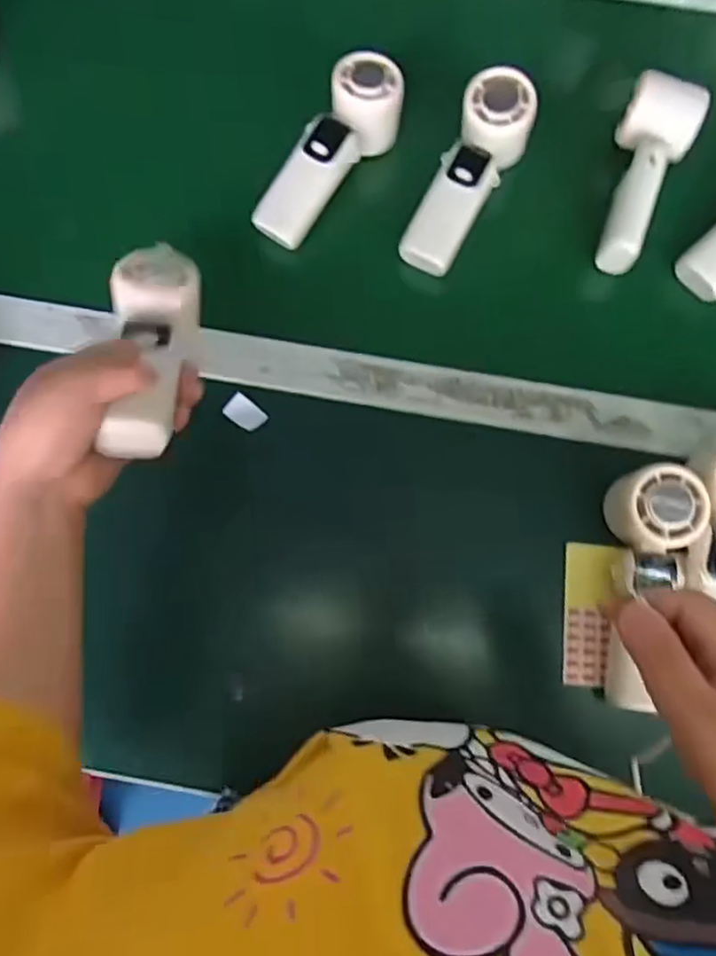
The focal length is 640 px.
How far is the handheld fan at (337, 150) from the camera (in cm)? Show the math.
Endpoints: (390, 59), (284, 249)
Real size ≈ 17.7 cm
Size in the image = √((390 - 284)² + (249 - 59)²) = 218 px
Depth = focal length · real size / size in the image = 640 · 17.7 / 218 = 52.0 cm
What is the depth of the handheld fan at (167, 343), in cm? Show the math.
Endpoints: (160, 243), (140, 459)
Real size ≈ 14.0 cm
Size in the image = √((160 - 140)² + (459 - 243)²) = 217 px
Depth = focal length · real size / size in the image = 640 · 14.0 / 217 = 41.3 cm
